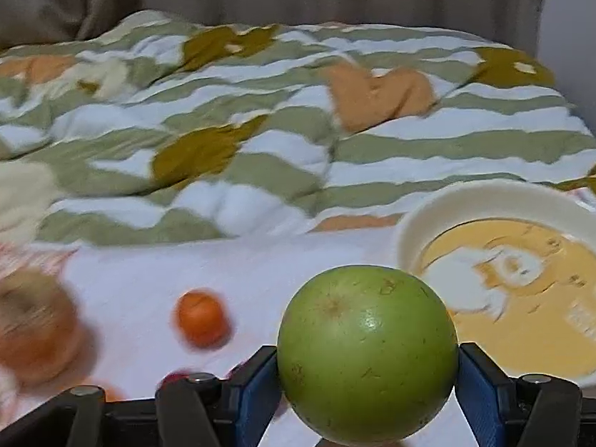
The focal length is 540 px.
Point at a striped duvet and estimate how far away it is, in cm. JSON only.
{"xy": [230, 139], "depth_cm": 82.7}
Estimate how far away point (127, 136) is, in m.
0.829
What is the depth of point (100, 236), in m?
0.667
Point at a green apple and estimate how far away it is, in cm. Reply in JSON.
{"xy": [367, 353], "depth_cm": 12.4}
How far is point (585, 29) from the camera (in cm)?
113.1
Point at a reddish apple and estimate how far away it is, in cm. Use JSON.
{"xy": [30, 325], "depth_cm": 26.9}
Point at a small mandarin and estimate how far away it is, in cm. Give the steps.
Position in the image: (203, 318)
Endpoints: (188, 291), (215, 345)
Size in the image = √((215 - 188)² + (345 - 291)²) = 60 px
True size ≈ 3.9 cm
Distance from the camera = focal length × true size / size in the image = 540 × 3.9 / 60 = 35.1 cm
